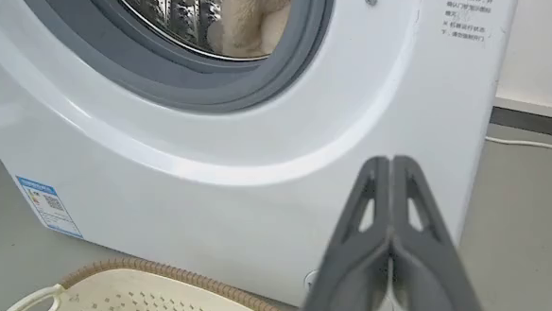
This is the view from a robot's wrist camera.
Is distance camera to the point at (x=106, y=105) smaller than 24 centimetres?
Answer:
no
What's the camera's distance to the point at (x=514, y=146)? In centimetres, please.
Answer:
About 85.1 centimetres.
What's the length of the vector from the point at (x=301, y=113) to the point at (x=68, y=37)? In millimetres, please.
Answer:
Around 253 millimetres, point to point.
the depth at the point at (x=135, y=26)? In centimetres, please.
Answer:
Roughly 55.8 centimetres from the viewpoint.
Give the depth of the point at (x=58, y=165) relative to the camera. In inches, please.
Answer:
It's roughly 25.3 inches from the lens.
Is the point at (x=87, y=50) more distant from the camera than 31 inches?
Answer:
no
